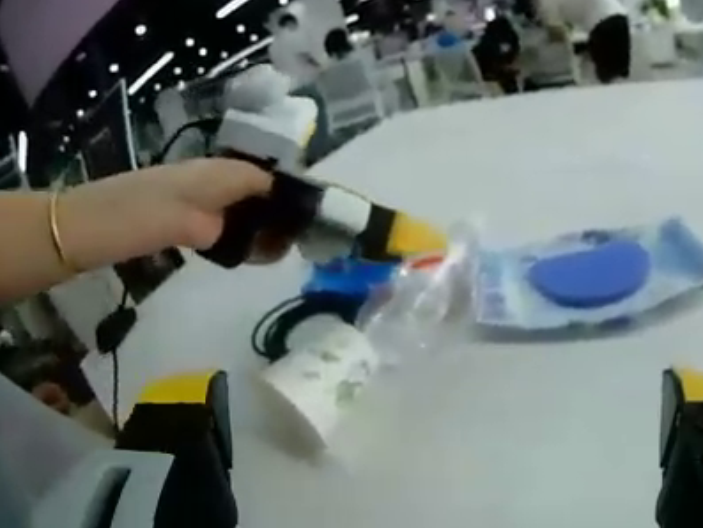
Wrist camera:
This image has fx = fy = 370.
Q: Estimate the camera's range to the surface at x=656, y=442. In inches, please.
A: 5.8 in
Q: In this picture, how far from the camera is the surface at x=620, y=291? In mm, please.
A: 239 mm
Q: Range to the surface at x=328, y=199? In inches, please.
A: 9.1 in
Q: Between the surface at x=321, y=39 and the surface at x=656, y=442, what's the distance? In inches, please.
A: 152.7 in
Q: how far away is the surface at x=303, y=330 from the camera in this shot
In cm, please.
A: 38.7 cm
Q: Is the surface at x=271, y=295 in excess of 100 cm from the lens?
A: no
